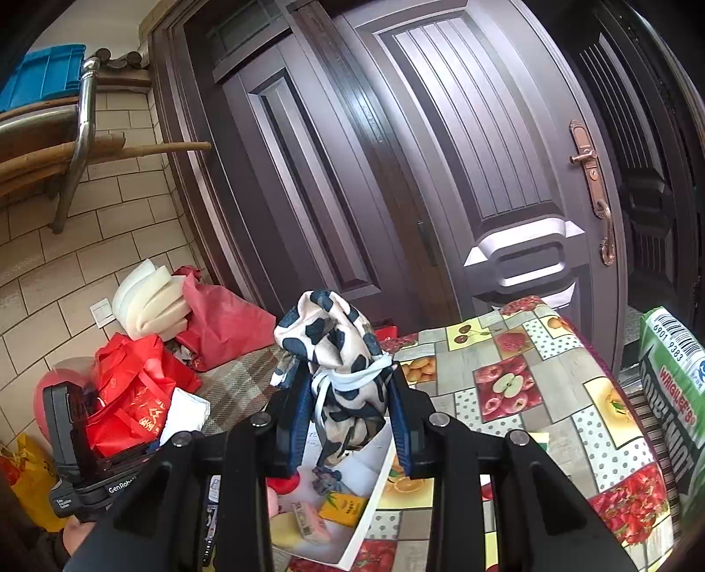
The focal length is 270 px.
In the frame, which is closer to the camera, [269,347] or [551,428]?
[551,428]

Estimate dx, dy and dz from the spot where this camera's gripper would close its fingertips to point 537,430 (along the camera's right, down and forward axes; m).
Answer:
(0.306, 0.181, 0.196)

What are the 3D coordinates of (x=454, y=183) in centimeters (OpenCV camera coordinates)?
(35.8, -39.2, 82.1)

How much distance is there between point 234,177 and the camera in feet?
3.024

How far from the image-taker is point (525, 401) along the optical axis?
0.394 m

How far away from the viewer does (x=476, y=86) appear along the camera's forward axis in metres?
0.640

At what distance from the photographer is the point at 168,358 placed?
0.612 meters

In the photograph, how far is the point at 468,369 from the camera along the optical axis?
1.846 feet

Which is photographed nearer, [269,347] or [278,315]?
[269,347]

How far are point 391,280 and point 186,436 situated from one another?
3.229 ft

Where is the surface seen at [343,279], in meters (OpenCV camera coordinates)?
(-0.024, -0.073, 1.095)

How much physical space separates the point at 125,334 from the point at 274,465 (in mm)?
934

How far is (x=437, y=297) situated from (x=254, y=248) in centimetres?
67.7

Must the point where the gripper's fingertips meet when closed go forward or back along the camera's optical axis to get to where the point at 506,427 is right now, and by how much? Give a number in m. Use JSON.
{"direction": "forward", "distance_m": 0.240}

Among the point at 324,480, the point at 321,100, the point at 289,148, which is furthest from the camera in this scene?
the point at 289,148

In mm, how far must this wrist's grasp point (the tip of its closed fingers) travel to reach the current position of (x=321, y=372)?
39

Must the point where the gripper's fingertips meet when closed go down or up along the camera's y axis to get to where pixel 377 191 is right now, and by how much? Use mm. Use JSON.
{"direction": "up", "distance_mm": 408}

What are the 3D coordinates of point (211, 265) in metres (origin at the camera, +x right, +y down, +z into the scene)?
(-0.571, -0.132, 1.015)

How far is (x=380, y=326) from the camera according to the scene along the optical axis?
1.120m

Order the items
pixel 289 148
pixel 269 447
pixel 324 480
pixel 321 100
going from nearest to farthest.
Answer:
pixel 269 447, pixel 324 480, pixel 321 100, pixel 289 148

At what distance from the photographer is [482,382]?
505 millimetres

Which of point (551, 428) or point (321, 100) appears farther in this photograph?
point (321, 100)

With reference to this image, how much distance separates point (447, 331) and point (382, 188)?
0.470 meters

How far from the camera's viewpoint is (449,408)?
0.482 m

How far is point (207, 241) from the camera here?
979 millimetres

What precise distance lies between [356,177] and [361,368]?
0.932 m

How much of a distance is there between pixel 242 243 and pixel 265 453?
101.5cm
